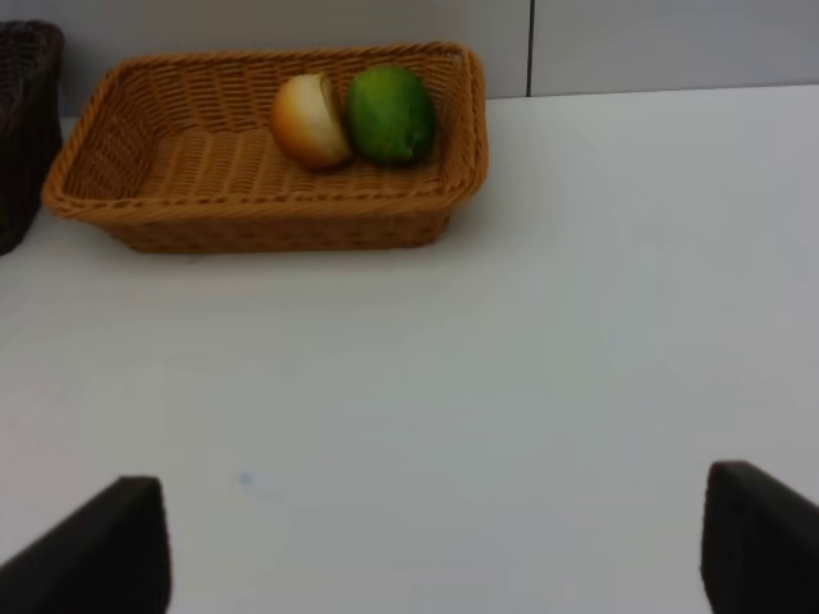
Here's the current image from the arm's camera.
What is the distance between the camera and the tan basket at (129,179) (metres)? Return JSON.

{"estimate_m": 0.556}

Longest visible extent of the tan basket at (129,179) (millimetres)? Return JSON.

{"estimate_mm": 278}

